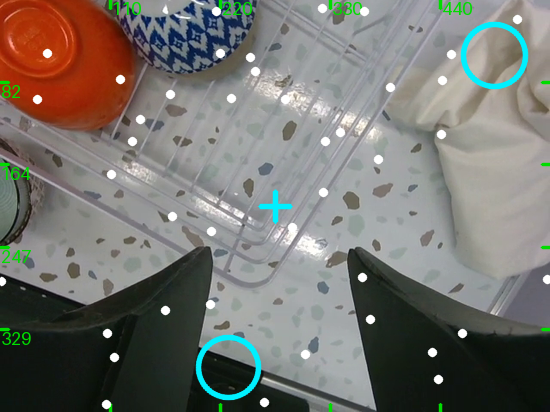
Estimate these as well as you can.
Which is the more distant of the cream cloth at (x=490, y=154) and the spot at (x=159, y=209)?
spot at (x=159, y=209)
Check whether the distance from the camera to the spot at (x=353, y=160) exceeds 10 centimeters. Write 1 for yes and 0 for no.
1
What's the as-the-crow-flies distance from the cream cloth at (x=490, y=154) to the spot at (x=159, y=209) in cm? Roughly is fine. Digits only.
32
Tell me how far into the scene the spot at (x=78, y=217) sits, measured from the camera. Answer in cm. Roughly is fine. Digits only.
36
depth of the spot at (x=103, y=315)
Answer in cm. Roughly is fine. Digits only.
7
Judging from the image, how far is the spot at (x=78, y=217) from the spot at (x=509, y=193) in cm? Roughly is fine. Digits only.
43
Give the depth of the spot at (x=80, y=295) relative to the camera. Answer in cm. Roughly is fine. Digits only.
38
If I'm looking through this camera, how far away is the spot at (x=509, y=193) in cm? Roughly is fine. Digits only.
31
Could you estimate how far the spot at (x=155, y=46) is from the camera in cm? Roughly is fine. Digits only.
25
